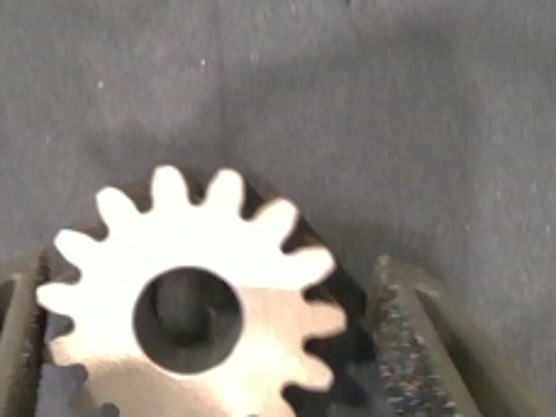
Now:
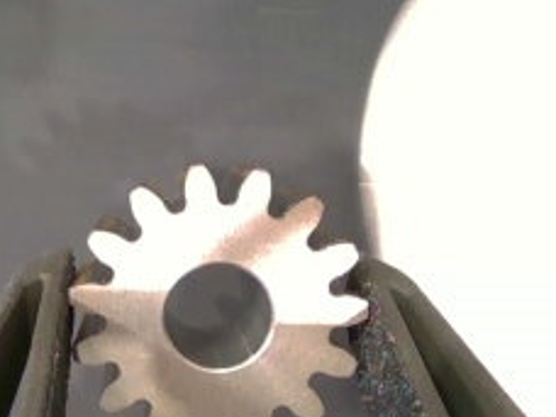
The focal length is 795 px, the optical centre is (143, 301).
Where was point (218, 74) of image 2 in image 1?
out of view
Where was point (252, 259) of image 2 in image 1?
moved
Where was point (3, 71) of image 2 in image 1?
out of view
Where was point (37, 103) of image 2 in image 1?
[331, 17]
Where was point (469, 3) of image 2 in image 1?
out of view
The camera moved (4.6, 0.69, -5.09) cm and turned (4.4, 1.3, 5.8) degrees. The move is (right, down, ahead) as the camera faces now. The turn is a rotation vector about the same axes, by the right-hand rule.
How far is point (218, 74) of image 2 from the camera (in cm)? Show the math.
Match in image 1: out of view, so can't triangulate
Depth ≈ 17.4 cm
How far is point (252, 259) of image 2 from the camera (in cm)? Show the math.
Match in image 1: it moved, so can't triangulate
Depth ≈ 10.9 cm
